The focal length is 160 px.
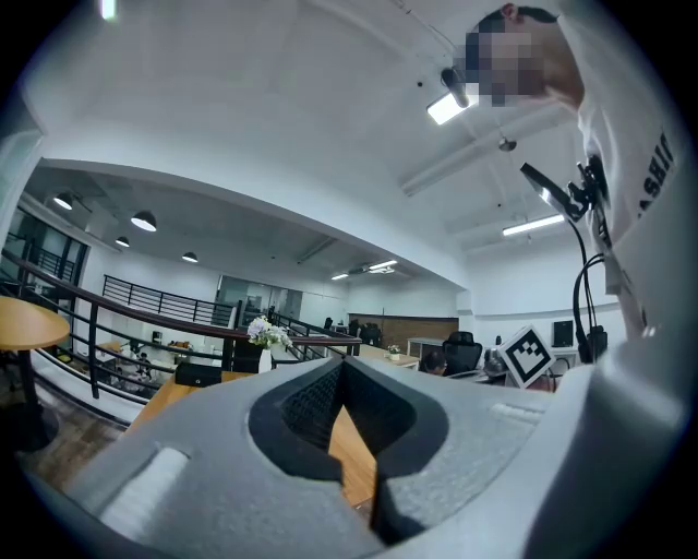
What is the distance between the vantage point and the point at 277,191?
56.61 inches

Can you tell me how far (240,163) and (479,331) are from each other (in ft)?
18.362

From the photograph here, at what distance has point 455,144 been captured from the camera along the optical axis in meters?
1.743

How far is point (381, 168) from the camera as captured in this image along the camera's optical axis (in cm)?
243.1

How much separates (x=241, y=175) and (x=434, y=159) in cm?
267.1

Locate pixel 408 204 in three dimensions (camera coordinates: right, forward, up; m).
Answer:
(1.108, 2.677, 1.281)

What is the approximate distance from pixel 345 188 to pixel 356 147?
916 mm

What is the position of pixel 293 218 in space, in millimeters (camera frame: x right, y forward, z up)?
(-531, 1609, 601)

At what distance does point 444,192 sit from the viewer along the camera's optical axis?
102.03 inches

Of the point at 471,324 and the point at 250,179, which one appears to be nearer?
the point at 250,179

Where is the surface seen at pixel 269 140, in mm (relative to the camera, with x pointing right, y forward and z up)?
(-853, 1456, 1549)

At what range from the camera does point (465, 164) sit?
1.821 metres

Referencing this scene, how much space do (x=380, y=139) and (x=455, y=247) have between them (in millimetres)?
3029

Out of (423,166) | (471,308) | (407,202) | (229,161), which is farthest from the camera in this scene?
(471,308)

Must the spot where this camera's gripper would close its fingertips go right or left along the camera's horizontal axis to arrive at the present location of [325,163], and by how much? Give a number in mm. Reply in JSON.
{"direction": "left", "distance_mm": 258}

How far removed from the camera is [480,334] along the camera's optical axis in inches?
135.92

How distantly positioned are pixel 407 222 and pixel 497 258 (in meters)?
3.010

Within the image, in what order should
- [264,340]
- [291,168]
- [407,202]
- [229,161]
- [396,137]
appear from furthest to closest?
[407,202] → [396,137] → [291,168] → [229,161] → [264,340]

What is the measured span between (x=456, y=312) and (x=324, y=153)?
15.789ft

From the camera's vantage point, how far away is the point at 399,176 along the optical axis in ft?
8.304

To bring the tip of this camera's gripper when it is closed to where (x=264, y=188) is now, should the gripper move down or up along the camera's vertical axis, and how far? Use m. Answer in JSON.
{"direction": "up", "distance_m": 0.897}

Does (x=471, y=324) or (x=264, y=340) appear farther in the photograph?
(x=471, y=324)

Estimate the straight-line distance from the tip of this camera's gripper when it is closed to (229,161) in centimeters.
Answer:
195.0

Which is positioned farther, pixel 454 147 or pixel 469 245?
pixel 469 245

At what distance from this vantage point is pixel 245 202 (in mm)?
1345

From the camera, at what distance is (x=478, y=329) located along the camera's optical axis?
352.6 centimetres

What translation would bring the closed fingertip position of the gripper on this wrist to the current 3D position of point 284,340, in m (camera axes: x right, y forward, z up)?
(-0.399, 0.872, -0.348)
